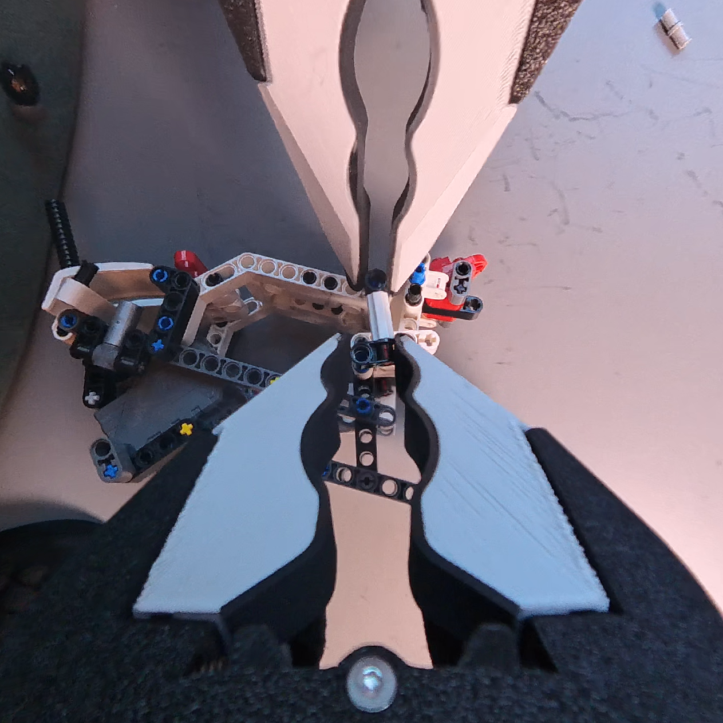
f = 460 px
[INFO] front-most of the spot at <676, 559>, the spot at <425, 62>: the spot at <676, 559>
[INFO] nearest pick (the spot at <640, 185>, the spot at <240, 567>): the spot at <240, 567>
[INFO] the spot at <466, 544> depth estimate: 70 millimetres
[INFO] the spot at <101, 248> z-depth: 230 millimetres
[INFO] real distance the spot at <101, 248> to the spot at <648, 452>: 276 millimetres
